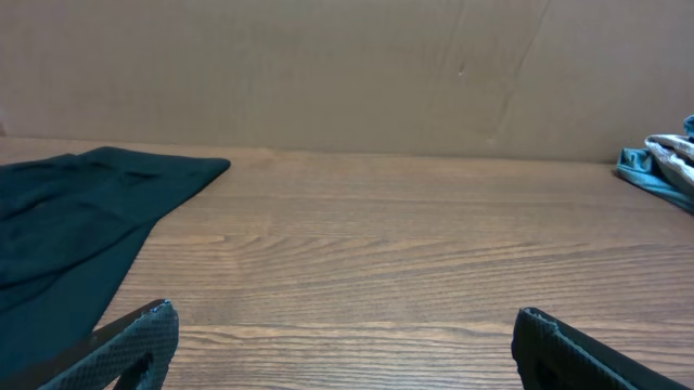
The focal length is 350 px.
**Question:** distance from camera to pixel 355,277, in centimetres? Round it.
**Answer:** 35 cm

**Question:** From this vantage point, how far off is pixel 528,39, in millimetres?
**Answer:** 550 mm

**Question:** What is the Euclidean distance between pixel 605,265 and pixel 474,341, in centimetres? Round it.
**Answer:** 22 cm

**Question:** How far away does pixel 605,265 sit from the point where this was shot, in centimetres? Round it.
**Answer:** 40 cm

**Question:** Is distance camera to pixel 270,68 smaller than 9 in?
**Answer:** no

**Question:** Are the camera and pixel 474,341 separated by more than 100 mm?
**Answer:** yes

